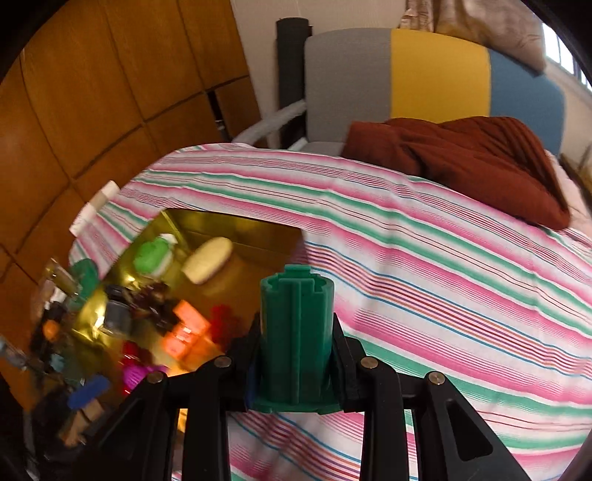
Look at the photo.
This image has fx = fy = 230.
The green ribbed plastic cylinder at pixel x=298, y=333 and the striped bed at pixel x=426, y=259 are 0.228 m apart.
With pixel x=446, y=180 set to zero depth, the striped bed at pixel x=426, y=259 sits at -0.073 m.
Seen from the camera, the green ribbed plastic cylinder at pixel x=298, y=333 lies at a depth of 0.078 m.
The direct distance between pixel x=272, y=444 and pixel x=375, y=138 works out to 0.470 m.
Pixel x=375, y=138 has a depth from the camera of 0.360 m.
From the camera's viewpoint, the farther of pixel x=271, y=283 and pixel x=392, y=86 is pixel x=392, y=86.
